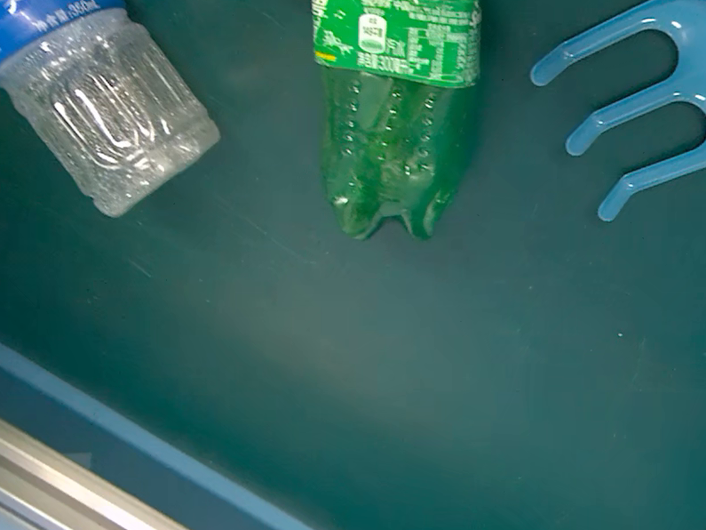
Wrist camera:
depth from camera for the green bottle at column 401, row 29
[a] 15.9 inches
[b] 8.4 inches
b
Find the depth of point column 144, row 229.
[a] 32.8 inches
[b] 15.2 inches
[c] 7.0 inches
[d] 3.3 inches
b
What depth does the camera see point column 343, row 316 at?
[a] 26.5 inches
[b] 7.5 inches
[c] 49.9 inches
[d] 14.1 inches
d
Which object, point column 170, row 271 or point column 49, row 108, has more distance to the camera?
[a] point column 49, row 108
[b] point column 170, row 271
b
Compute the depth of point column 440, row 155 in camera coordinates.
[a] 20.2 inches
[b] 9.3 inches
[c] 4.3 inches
b
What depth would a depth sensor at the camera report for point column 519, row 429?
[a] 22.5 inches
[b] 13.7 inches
b
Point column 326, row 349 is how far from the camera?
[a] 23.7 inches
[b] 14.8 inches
b
